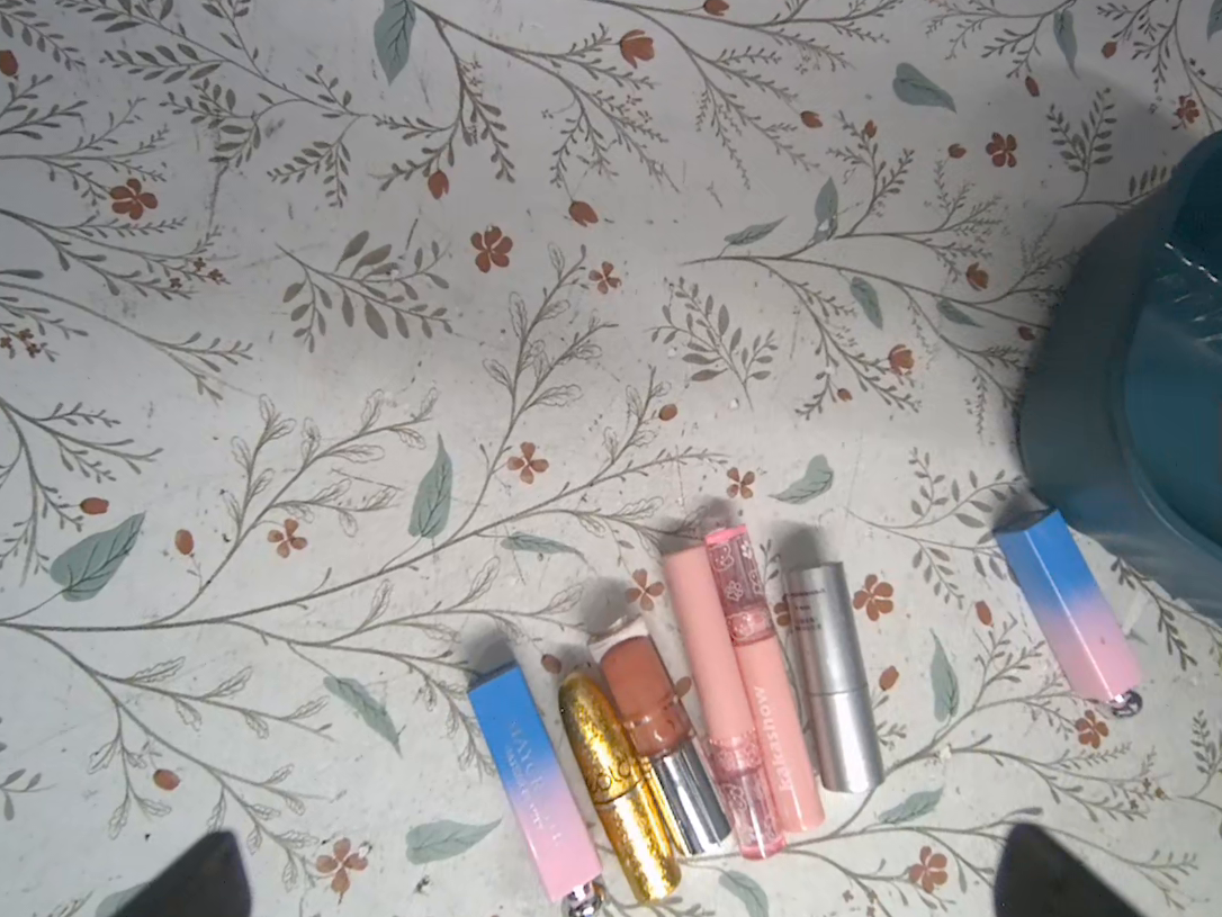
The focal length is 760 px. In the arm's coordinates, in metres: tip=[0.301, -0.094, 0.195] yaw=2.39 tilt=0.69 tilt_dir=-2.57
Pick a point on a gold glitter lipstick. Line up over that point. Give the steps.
Gold glitter lipstick: at (611, 767)
Going straight down, the gripper lands at: (519, 701)
Offset right in the image ~ 0.032 m
Offset up in the image ~ -0.021 m
Image right, in the arm's axes = (cos(yaw), sin(yaw)) = (cos(2.39), sin(2.39)) = (-0.731, 0.683)
Image up, in the arm's axes = (-sin(yaw), cos(yaw)) = (-0.683, -0.731)
Move = offset right * image right + offset up * image up = 0.032 * (-0.731, 0.683) + (-0.021) * (-0.683, -0.731) = (-0.009, 0.037) m
Target = tip + move = (0.301, -0.094) + (-0.009, 0.037) = (0.292, -0.057) m
Distance to move = sqrt((-0.009)**2 + 0.037**2) = 0.038 m
Lined up to begin with (within 0.02 m)? 0.038 >= 0.02, so no
